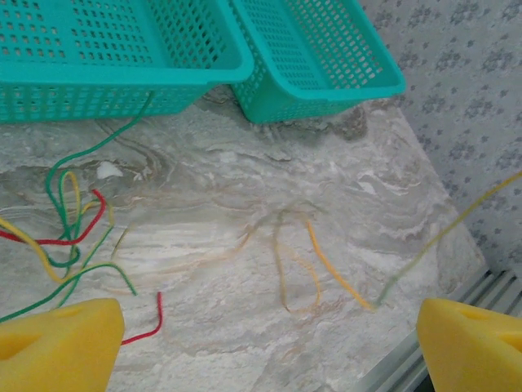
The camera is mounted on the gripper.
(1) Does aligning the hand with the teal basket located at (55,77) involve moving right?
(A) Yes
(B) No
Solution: B
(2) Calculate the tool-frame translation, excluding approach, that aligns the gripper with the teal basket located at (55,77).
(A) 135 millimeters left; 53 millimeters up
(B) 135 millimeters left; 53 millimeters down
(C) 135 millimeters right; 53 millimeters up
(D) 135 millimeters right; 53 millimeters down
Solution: A
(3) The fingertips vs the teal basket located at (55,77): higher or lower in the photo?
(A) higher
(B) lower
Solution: B
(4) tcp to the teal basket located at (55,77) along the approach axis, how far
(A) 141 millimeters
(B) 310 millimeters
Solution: A
